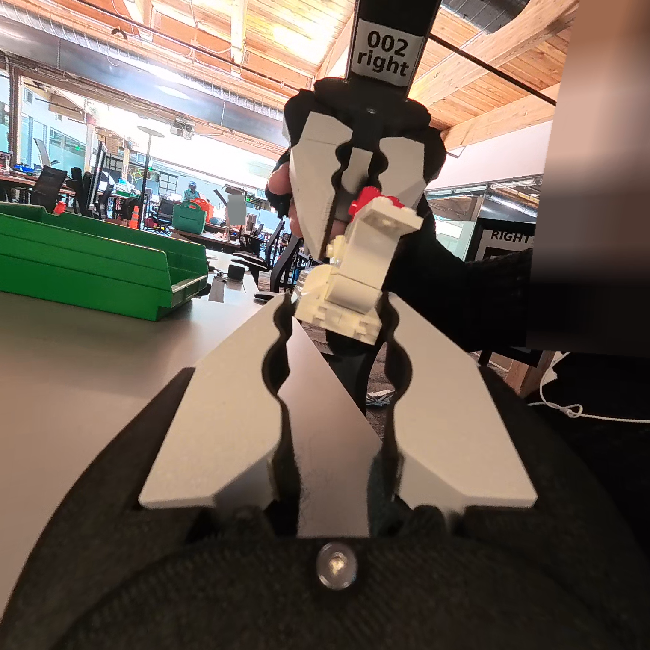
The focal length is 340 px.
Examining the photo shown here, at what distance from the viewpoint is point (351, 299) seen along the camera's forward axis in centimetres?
12.1

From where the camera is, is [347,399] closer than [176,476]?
No

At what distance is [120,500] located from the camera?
0.206ft

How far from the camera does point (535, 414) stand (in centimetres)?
7.7

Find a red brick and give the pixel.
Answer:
(367, 198)

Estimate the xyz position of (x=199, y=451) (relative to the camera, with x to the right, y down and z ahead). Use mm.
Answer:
(-26, 26, 72)

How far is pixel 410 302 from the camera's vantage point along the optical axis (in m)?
0.38

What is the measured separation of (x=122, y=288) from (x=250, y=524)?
50.0cm

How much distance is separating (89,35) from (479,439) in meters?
6.55

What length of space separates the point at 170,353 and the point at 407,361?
377mm

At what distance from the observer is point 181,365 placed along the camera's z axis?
15.29 inches

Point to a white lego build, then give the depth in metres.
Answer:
(352, 275), 0.119 metres

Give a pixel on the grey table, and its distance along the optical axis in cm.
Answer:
(63,364), 33.0 cm

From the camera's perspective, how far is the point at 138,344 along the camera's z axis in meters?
0.41

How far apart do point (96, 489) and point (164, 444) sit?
0.043ft

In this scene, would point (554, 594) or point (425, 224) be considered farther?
point (425, 224)

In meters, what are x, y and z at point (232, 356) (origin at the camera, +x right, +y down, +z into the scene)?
(-0.026, 0.009, 0.098)

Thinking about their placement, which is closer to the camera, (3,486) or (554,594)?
(554,594)

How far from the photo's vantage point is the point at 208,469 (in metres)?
0.07

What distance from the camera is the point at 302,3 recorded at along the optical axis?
3983 mm
